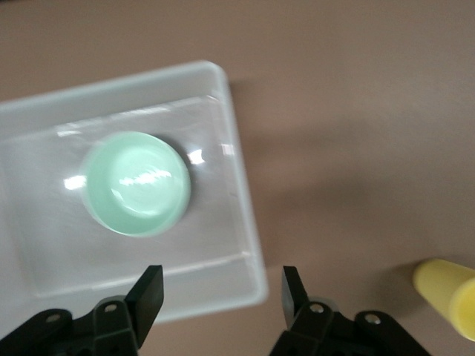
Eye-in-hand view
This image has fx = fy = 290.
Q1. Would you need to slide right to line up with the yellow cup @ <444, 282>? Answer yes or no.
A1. Yes.

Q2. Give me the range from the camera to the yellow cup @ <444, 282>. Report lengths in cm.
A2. 33.6 cm.

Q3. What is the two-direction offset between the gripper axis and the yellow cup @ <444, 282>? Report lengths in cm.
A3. Right by 25.1 cm, down by 7.2 cm.

